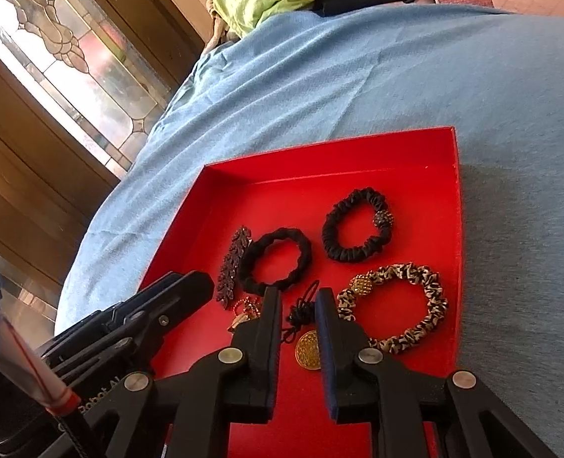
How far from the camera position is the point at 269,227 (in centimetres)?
25.2

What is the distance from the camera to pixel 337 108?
312mm

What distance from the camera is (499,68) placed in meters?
0.23

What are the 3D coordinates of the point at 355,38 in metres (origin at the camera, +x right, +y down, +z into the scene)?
(0.108, -0.285, 0.382)

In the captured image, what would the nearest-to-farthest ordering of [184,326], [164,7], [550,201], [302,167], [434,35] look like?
[550,201] → [184,326] → [302,167] → [434,35] → [164,7]

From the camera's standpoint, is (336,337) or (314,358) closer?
(336,337)

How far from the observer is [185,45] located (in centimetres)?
94.8

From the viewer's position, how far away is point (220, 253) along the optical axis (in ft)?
0.86

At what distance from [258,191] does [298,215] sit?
61 millimetres

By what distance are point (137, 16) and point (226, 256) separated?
1.04m

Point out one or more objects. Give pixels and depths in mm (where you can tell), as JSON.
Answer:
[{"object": "black scrunchie", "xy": [276, 259], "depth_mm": 228}, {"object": "bead", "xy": [355, 224], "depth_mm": 211}, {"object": "leopard scrunchie", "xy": [400, 306], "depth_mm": 161}, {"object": "red tray", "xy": [444, 232], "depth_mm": 173}, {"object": "gold pendant", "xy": [308, 346], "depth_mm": 172}, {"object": "stained-glass door", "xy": [51, 22]}]

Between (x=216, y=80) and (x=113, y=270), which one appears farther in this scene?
(x=216, y=80)

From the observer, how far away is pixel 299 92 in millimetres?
365

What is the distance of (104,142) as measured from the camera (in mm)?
827

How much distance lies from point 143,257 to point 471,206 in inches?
12.99

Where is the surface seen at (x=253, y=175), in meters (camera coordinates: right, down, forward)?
(-0.028, -0.051, 0.290)

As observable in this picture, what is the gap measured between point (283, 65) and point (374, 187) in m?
0.29

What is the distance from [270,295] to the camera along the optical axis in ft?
0.38
